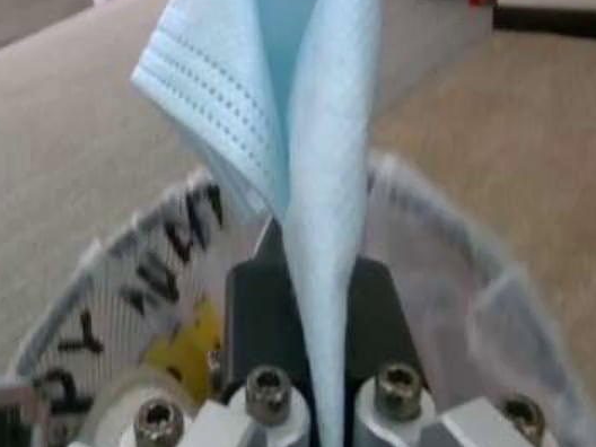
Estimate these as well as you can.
**Question:** Estimate depth: the spot at 3,193. Roughly is fine.
**Answer:** I'd estimate 4 ft.

**Question:** Guess how far the spot at 573,220 is from the lens. Roughly is fine.
**Answer:** It's 3 ft away.

**Question:** the camera and the spot at 483,16 more than 2.1 ft apart? Return a boolean.
**Answer:** true

**Question:** Of the spot at 94,43 and the spot at 94,84, which lies nearer to the camera?
**Answer:** the spot at 94,84

**Question:** Who is nearer to the camera, the spot at 570,231 or the spot at 525,46?
**Answer:** I'd say the spot at 570,231.

**Question:** Estimate the real-world distance between the spot at 3,193 and the spot at 570,231. Roughly is fine.
**Answer:** About 4 ft.

